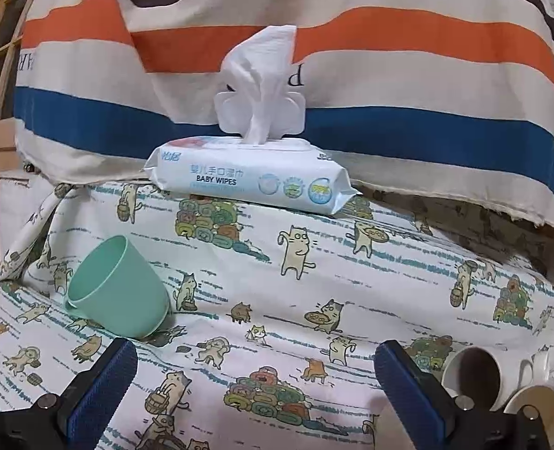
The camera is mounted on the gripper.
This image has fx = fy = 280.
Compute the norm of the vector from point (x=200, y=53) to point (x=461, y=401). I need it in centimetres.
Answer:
39.5
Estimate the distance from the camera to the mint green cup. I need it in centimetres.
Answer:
22.6
